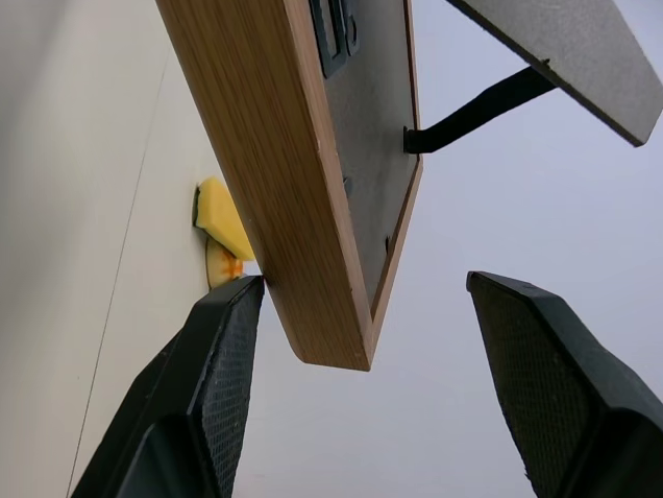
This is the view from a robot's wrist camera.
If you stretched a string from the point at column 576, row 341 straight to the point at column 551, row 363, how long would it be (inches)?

0.2

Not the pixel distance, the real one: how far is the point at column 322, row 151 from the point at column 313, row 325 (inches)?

1.9

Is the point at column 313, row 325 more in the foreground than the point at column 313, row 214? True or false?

false

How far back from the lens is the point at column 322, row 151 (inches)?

3.3

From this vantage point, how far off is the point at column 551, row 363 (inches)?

2.7

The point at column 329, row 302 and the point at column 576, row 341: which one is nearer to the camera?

point at column 576, row 341

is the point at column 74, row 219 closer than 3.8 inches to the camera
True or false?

false

